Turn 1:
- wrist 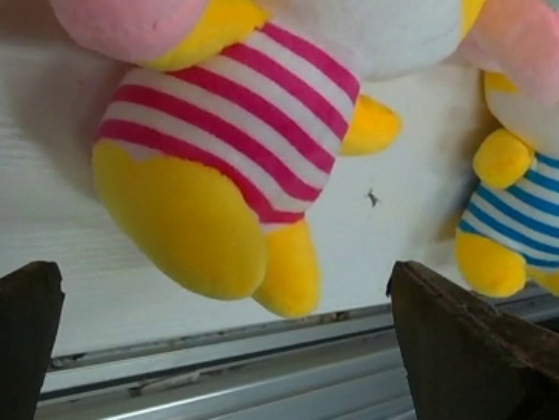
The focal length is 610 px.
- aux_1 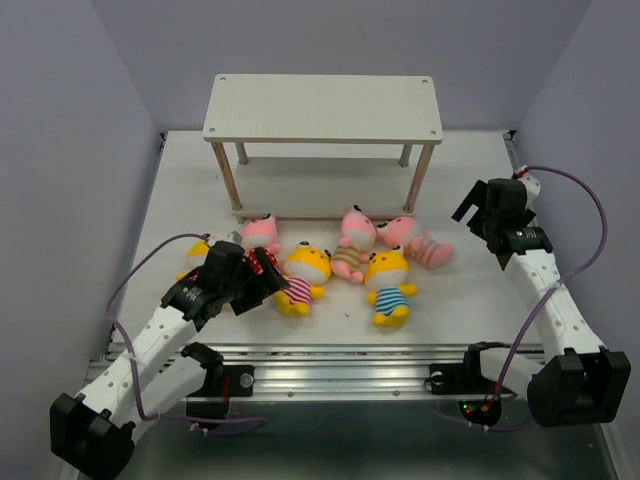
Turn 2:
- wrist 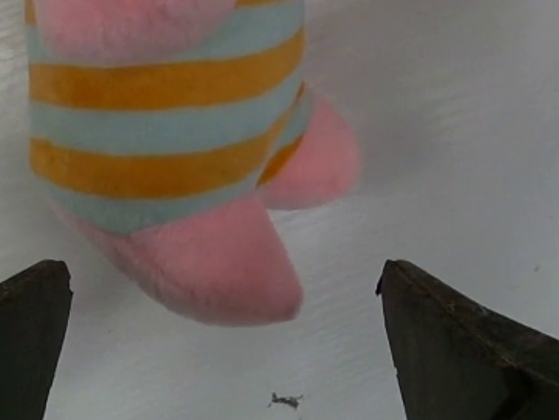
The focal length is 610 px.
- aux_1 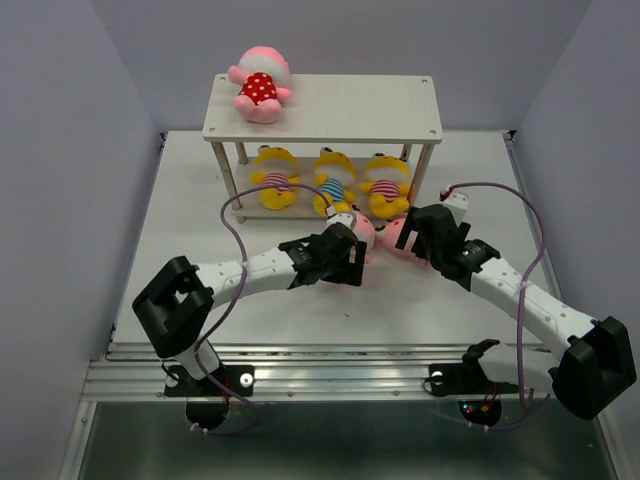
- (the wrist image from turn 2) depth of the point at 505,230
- 0.243 m
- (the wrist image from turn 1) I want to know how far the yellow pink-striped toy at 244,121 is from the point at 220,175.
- 0.017 m
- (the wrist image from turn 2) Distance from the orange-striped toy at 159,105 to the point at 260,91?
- 0.022 m
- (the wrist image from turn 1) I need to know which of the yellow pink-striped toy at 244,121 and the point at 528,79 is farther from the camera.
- the point at 528,79
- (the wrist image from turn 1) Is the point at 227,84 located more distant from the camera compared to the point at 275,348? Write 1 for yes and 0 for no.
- 0
